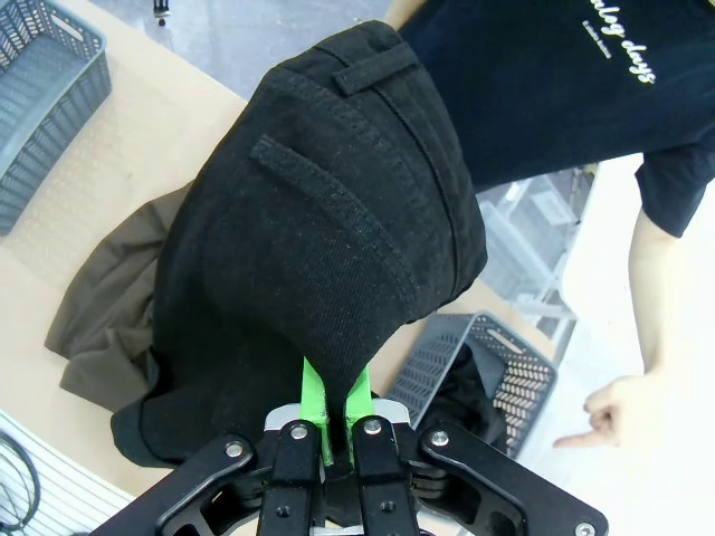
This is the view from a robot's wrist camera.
Query: is the point at (641, 18) more distant from the lens than the point at (66, 289)
(yes/no)
Result: No
Query: Estimate the camera's range to the point at (634, 343). Answer in mm.
Result: 916 millimeters
Query: Need to know the nearer one: the point at (550, 295) or the point at (27, 334).
Result: The point at (27, 334)
Query: Estimate depth: the point at (114, 40). Answer in mm.
Result: 473 millimeters
Query: how far between the point at (641, 18) and the point at (401, 354)
Answer in mm.
Result: 569 millimeters
Query: How much distance separates the camera from the point at (401, 354)? Answer in mm.
Result: 644 millimeters
Query: what's the real distance the point at (27, 334) to the point at (634, 343)
Answer in mm.
Result: 1314 millimeters
Query: what's the real distance the point at (550, 295) to the point at (66, 289)
Answer in mm.
Result: 2018 millimeters
